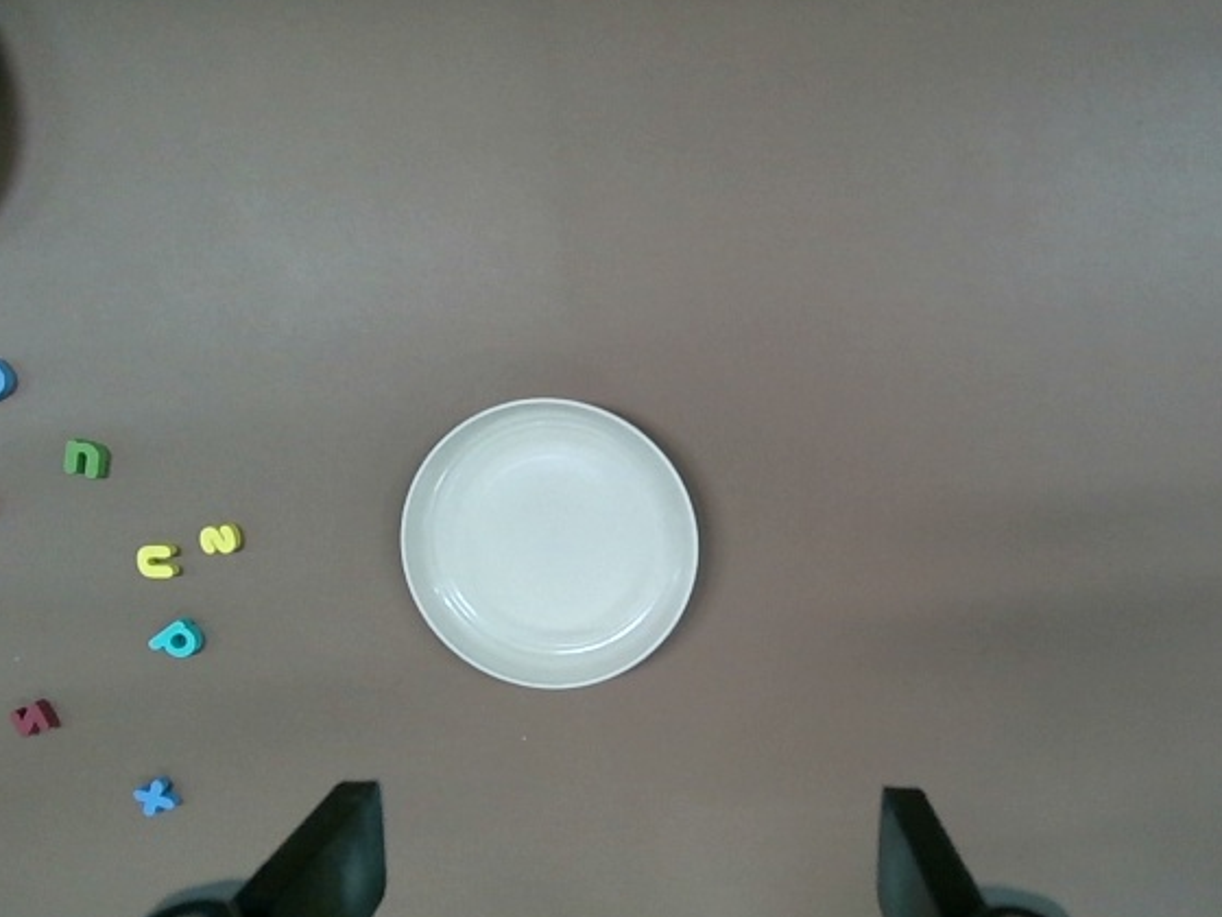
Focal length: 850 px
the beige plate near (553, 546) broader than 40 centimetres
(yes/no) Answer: No
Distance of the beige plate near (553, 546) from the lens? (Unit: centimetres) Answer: 58.2 centimetres
